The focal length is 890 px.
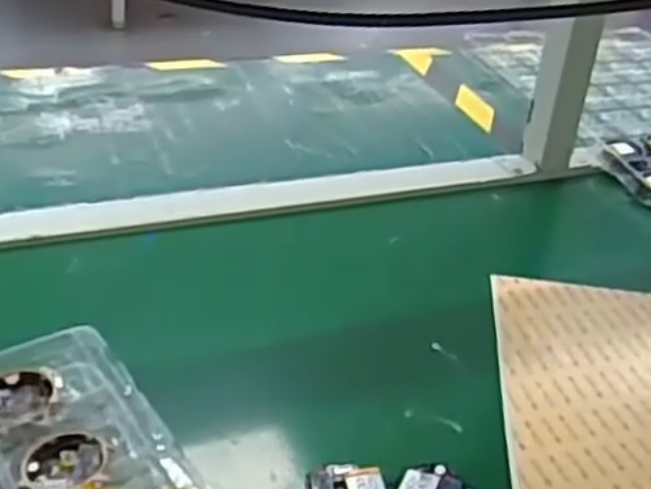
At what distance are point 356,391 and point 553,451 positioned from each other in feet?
0.458

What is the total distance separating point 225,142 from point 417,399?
0.386 metres

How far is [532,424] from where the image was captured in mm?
591

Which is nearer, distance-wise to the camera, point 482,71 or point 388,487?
point 388,487

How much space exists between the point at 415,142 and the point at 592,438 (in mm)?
435

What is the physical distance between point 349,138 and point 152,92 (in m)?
0.222

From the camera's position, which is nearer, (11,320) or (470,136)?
(11,320)

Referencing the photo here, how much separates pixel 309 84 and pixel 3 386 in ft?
1.910

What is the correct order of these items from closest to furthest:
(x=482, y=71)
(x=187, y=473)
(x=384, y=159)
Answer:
(x=187, y=473) < (x=384, y=159) < (x=482, y=71)

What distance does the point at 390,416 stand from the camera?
0.594 m

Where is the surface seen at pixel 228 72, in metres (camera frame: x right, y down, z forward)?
(-0.110, -0.199, 1.028)

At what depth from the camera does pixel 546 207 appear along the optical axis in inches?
36.74

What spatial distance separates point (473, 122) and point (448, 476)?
1.787 ft

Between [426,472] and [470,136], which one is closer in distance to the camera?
[426,472]

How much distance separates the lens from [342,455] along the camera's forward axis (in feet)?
1.829

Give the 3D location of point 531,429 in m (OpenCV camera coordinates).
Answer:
(0.138, 0.123, 0.587)

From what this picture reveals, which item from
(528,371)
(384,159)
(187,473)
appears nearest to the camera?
(187,473)

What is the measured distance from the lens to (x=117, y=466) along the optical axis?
0.499 metres

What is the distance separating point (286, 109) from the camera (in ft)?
3.179

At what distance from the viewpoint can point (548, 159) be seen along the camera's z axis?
2.899ft

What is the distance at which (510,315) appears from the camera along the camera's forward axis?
68.8 cm

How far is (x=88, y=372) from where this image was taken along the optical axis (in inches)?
22.00

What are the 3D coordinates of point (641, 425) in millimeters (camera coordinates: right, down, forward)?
(216, 123, 594)
